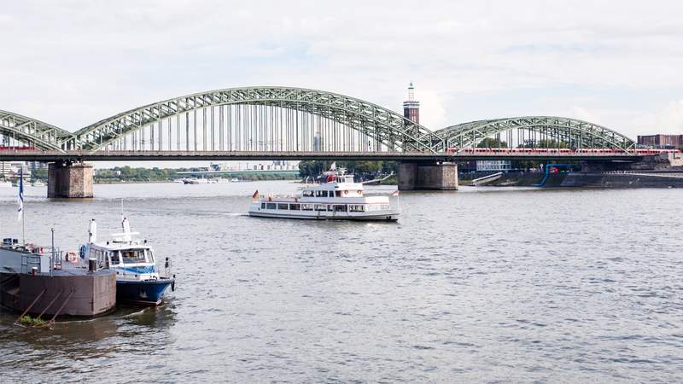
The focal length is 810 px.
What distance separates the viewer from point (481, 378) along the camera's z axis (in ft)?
94.1

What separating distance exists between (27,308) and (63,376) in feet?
32.2

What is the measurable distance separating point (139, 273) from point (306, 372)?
13.9m

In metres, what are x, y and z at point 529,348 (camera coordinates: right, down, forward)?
(7.50, 6.24, 32.34)

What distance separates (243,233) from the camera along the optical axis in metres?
78.6

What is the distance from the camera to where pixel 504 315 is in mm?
38250

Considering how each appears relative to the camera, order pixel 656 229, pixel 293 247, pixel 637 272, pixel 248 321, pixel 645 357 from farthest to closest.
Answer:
1. pixel 656 229
2. pixel 293 247
3. pixel 637 272
4. pixel 248 321
5. pixel 645 357

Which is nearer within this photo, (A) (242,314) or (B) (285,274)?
(A) (242,314)

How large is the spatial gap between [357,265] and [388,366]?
24.8 metres

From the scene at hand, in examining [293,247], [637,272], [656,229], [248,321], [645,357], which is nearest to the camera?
[645,357]

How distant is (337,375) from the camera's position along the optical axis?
29031 millimetres

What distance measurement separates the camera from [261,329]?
3553 centimetres

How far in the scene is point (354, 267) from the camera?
54031 millimetres

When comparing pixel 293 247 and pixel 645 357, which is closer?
pixel 645 357

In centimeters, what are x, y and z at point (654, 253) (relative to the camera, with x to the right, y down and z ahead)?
(2321, 453, 6025)

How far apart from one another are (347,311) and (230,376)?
11093 millimetres

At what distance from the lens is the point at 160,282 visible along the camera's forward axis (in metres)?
38.8

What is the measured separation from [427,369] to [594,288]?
18.5 metres

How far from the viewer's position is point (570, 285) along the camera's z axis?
45.9 meters

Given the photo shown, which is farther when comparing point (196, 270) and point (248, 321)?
point (196, 270)

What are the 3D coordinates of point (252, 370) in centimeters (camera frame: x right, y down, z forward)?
(-326, 653, 2966)

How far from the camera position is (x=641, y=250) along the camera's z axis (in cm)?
6191

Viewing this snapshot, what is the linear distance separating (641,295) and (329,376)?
21.2 m
